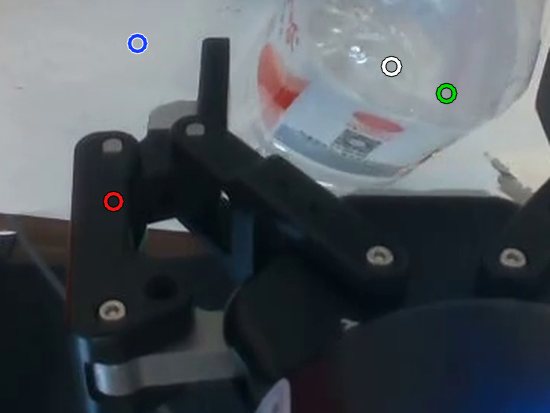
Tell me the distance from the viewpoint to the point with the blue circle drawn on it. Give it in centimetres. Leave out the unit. 33.9
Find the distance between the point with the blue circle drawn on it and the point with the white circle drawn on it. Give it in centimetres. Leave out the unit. 15.1
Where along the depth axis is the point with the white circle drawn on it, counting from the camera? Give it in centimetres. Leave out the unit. 21.5
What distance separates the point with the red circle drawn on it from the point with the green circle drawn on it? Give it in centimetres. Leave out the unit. 9.5
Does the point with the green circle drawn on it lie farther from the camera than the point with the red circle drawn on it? Yep
